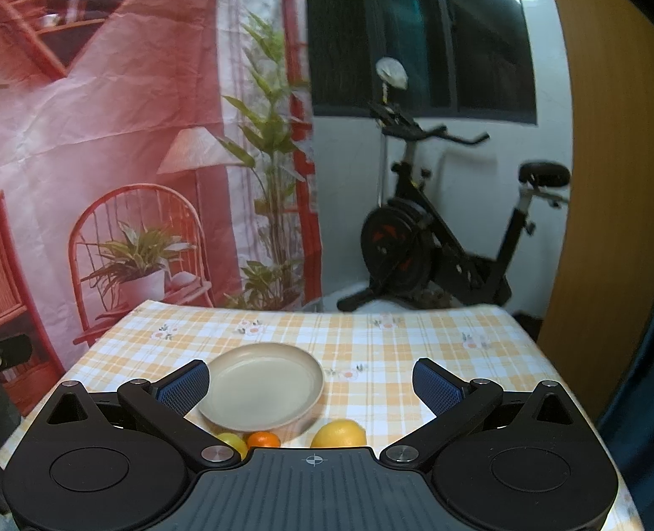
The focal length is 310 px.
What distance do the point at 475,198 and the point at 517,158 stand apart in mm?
314

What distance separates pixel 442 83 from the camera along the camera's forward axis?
4.937 ft

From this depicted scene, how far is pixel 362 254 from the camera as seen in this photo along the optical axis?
1.771m

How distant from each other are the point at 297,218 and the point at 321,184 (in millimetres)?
561

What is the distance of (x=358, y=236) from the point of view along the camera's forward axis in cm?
182.9

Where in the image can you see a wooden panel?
(611, 204)

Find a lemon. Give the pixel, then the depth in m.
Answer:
[340,434], 0.313 m

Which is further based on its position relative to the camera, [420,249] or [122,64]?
[420,249]

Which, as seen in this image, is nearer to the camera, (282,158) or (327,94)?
(282,158)

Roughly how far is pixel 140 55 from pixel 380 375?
37.30 inches

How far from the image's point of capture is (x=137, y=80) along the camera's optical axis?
609 mm

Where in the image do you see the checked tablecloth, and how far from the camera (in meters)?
[409, 343], 0.552 meters

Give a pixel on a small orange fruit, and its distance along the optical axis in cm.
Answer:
(264,439), 33.0 cm

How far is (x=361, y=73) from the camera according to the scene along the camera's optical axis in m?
1.720

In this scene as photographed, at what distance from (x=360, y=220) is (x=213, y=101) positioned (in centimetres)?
116.6

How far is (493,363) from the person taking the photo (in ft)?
1.543

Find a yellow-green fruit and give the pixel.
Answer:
(233, 442)

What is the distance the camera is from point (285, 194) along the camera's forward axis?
3.604 feet

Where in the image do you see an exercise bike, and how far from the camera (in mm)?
(435, 247), 1402 mm

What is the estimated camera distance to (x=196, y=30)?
67.6 centimetres

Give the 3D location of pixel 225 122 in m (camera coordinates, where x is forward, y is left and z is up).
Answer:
(0.851, 0.301, 0.438)

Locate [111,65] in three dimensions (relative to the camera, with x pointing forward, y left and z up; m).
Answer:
(0.538, 0.535, 0.529)

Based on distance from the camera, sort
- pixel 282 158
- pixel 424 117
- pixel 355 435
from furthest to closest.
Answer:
pixel 424 117 → pixel 282 158 → pixel 355 435
